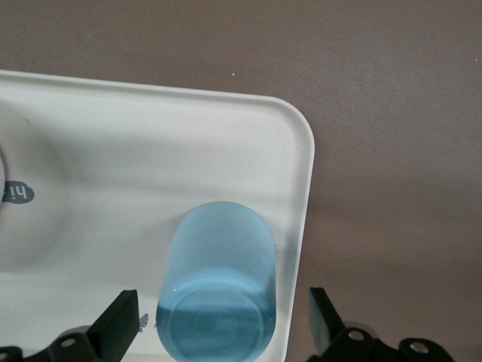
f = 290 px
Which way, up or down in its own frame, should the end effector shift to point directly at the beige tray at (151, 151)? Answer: For pointing at the beige tray at (151, 151), the required vertical shift in the gripper's frame is up.
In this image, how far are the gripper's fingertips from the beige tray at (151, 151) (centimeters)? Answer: The fingertips are 10.3 centimeters from the beige tray at (151, 151).
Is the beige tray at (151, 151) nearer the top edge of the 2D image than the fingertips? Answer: Yes.
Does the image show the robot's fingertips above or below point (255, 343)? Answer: The robot's fingertips appear above point (255, 343) in the image.
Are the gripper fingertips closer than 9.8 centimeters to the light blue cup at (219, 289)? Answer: Yes.
